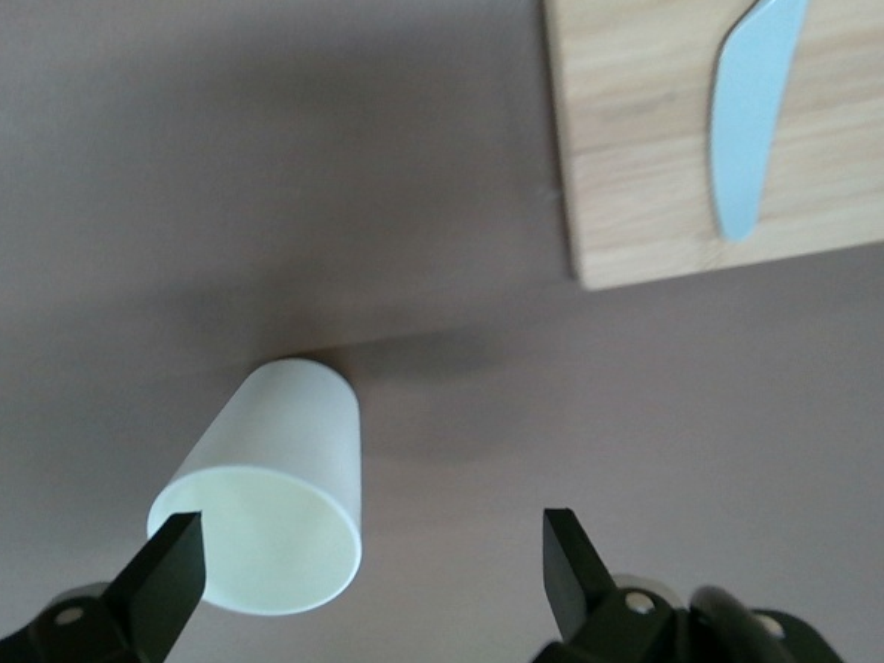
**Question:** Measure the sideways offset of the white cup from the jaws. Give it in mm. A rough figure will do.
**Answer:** 54 mm to the left

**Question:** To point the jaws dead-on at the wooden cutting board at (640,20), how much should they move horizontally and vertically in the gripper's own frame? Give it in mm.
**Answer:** 85 mm to the right, then 150 mm up

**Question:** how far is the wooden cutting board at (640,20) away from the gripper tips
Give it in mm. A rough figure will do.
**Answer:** 176 mm

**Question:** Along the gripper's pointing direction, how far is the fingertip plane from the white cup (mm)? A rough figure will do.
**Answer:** 88 mm

